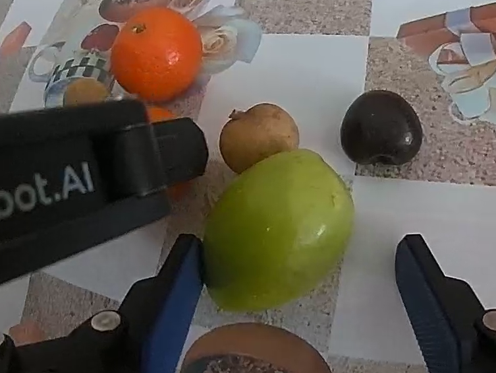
Query: In standard image coordinates, where y grows downward, which of the small orange fruit at x=157, y=53 or the green pear-shaped fruit at x=278, y=232 has the smaller y value?
A: the small orange fruit B: the green pear-shaped fruit
Result: A
Query: If a cloth were dragged sideways across the view toward the left, which would be the final one it met, the small orange fruit at x=157, y=53 or the brown fruit at x=263, y=130?
A: the small orange fruit B: the brown fruit
Result: A
Query: If this shot were displayed unmirrored, unlike a selfie preview, is the small orange fruit at x=157, y=53 on the left or right of the brown fruit at x=263, y=130?
A: right B: left
Result: B
